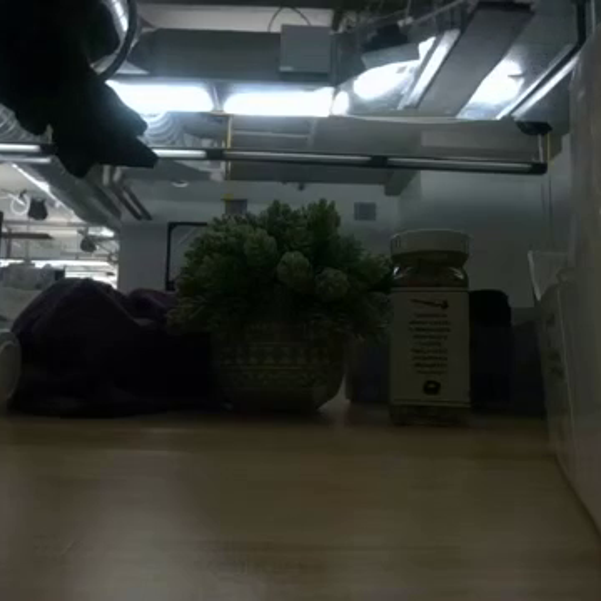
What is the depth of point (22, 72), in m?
0.391
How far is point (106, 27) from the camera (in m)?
0.433
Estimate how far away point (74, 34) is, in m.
0.368
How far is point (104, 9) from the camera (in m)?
0.413
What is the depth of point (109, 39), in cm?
44.5
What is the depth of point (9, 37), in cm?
35.3
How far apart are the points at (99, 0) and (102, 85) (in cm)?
8.4
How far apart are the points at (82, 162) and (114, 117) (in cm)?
8.2
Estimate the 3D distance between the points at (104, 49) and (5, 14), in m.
0.132
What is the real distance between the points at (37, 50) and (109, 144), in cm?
8.9
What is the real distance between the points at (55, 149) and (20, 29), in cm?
13.3
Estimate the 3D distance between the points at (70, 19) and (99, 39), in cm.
3.4
